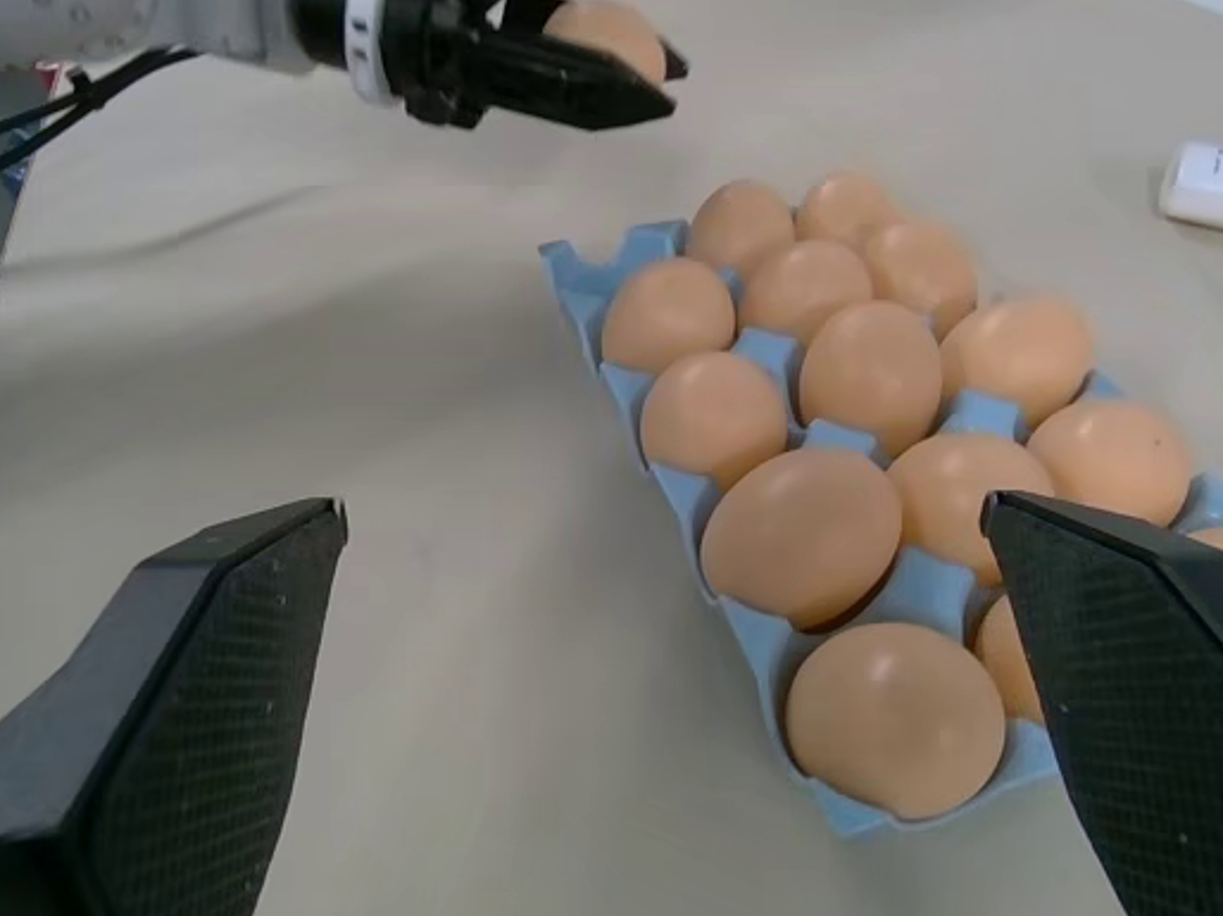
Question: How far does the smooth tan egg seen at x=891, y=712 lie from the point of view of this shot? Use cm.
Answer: Measured from the camera, the smooth tan egg seen at x=891, y=712 is 19.9 cm away.

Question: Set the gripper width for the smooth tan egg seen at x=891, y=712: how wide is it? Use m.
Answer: The smooth tan egg seen at x=891, y=712 has a width of 0.044 m.

